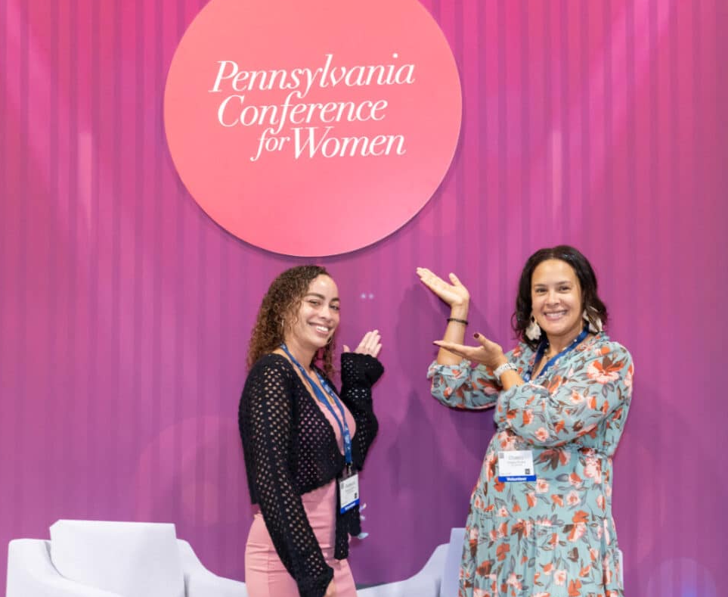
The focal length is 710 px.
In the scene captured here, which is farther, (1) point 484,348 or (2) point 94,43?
(2) point 94,43

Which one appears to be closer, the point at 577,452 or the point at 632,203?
the point at 577,452

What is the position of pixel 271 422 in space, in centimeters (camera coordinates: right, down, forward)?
(-26, 34, 196)

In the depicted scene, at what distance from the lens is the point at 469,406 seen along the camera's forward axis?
2623 mm

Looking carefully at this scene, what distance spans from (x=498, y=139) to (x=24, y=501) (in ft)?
7.94

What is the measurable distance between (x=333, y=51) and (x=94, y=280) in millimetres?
1346

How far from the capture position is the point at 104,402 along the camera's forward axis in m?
2.87

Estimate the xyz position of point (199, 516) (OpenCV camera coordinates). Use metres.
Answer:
(-0.66, 0.87, 2.82)

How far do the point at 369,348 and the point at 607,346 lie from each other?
88cm

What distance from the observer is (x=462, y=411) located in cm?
280

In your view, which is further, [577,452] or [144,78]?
[144,78]

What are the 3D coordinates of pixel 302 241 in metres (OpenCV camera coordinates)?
(-0.25, -0.22, 2.81)

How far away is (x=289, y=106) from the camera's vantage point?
9.37 ft

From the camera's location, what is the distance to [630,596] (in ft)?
8.99

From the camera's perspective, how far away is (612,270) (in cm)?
277

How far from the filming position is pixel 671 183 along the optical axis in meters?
2.77

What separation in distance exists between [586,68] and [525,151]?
1.32 feet

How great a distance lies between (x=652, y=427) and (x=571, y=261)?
88cm

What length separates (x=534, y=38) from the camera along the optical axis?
2.81m

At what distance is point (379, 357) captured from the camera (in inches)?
110

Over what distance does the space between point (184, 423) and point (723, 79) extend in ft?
8.27
